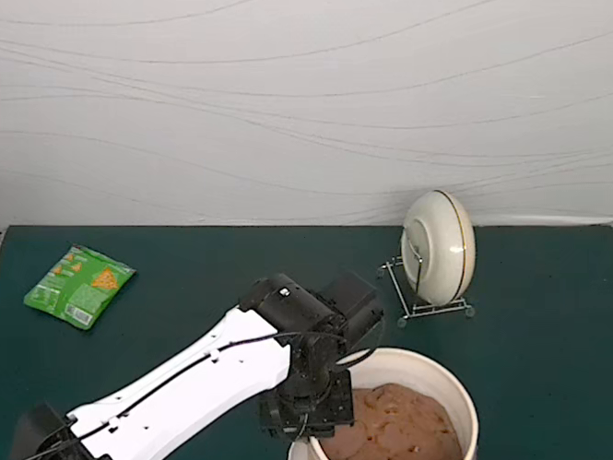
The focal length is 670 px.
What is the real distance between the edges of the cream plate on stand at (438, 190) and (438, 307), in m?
0.177
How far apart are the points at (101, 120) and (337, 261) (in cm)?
45.3
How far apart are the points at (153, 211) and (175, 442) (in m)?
0.778
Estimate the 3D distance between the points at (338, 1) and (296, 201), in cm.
38.5
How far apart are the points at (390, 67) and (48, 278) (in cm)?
64.8
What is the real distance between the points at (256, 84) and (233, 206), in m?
0.248
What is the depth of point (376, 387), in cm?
90.7
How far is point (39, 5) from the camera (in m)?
0.942
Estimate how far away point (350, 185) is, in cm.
122.9
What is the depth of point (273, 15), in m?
0.941
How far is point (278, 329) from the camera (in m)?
0.565
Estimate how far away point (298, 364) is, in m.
0.582
